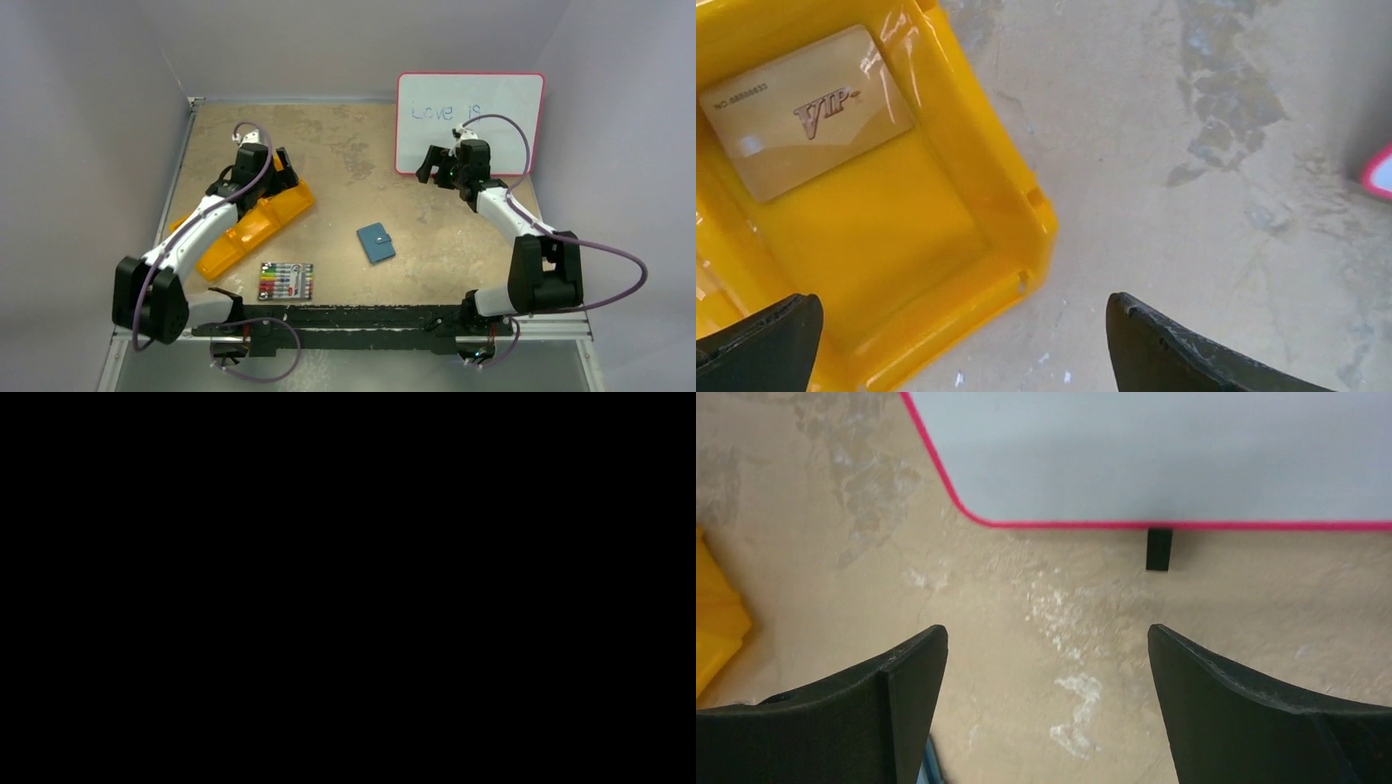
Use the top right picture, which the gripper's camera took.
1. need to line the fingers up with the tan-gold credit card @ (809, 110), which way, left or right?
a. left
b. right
a.
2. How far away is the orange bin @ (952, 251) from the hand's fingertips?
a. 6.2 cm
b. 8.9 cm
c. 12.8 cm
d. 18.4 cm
c.
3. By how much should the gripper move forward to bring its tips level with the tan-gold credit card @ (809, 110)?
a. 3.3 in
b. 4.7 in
b.
